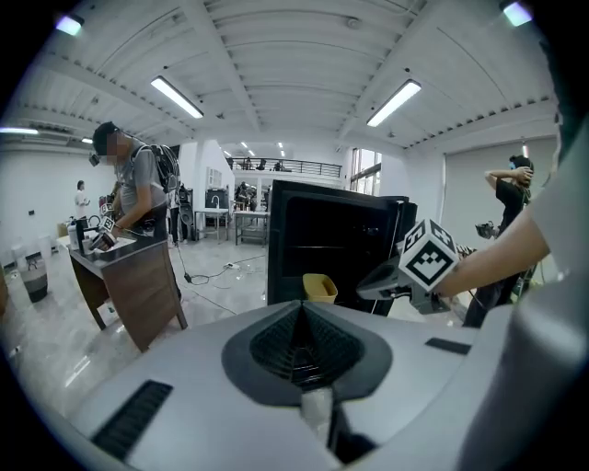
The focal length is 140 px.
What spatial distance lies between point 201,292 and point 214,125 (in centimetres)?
353.1

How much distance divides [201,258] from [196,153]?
261.5 centimetres

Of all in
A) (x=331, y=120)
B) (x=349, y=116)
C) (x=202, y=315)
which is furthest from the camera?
(x=331, y=120)

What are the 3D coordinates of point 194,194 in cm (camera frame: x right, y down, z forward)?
(-248.6, -99.1, 286.2)

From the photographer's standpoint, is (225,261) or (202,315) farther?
(225,261)

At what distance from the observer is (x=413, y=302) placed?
0.555ft

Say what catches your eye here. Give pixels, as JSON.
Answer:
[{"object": "person", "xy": [128, 193]}]

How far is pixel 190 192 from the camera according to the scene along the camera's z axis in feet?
9.180

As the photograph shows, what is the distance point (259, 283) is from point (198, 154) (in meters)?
3.373

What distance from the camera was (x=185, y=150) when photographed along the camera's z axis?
280.1cm

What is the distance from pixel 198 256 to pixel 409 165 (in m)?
4.968

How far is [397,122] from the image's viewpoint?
1.863 metres

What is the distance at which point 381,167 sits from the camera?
3.778 m

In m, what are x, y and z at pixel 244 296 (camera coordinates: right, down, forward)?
(-0.567, 0.663, 1.373)

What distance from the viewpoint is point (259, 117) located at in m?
2.336

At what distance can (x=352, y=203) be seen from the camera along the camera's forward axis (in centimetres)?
33.1

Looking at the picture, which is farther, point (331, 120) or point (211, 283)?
point (331, 120)

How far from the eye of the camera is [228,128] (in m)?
2.576
